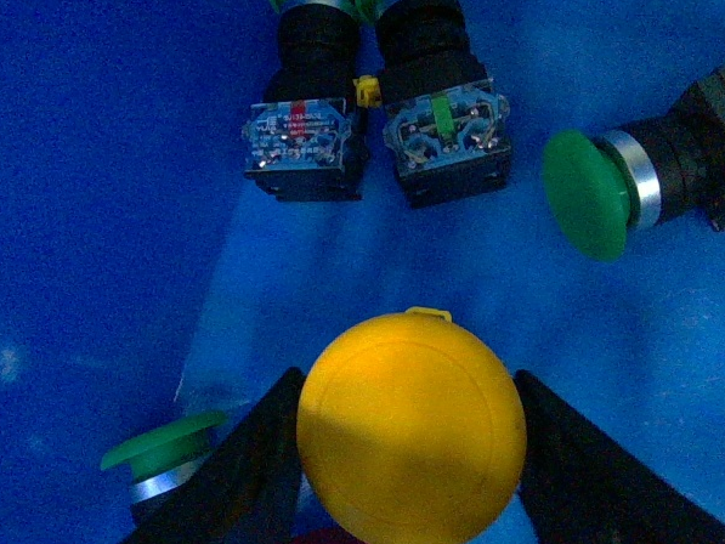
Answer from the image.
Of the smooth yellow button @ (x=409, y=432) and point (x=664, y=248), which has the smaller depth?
smooth yellow button @ (x=409, y=432)
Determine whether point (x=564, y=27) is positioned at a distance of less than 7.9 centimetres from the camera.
No
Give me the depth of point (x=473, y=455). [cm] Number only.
7.5
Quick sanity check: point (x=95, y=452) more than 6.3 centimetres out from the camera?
Yes
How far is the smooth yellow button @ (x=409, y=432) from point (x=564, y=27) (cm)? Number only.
15.6
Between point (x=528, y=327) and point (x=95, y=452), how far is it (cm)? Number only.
13.6
